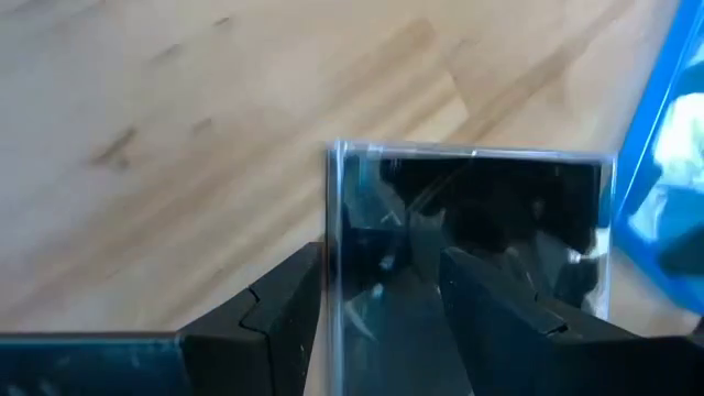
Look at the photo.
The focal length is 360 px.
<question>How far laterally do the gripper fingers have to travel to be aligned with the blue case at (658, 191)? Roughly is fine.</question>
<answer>16 centimetres to the right</answer>
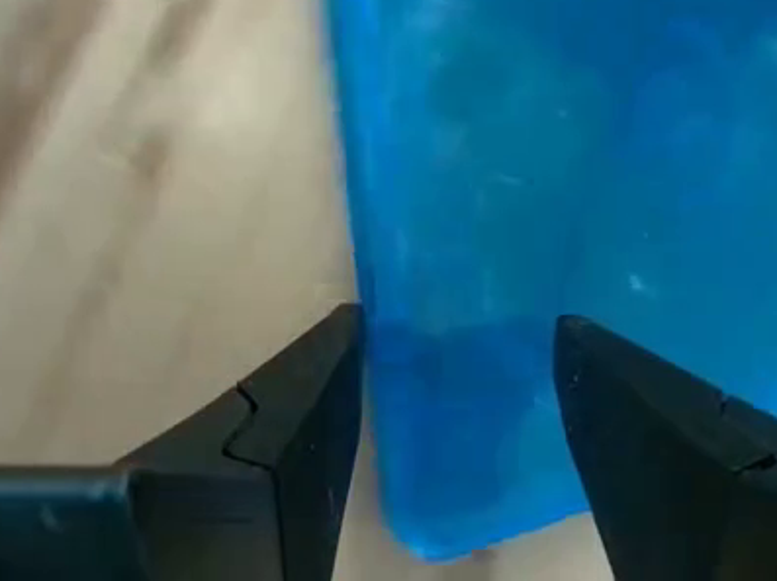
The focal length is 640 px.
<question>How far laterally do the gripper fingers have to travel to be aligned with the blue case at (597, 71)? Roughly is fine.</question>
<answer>3 centimetres to the right</answer>
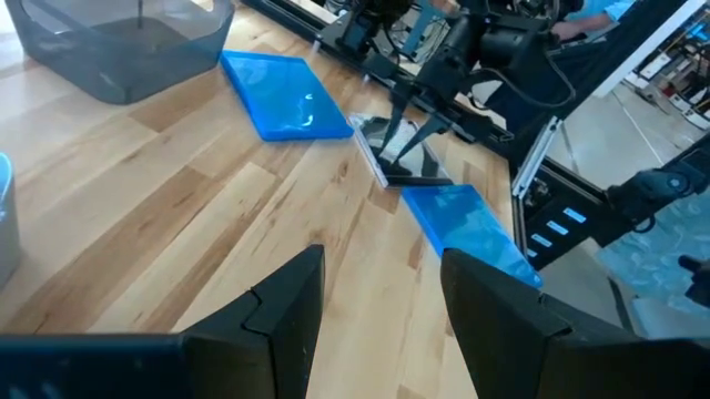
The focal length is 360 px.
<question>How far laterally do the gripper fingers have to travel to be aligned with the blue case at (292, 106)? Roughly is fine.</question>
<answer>10 centimetres to the left</answer>
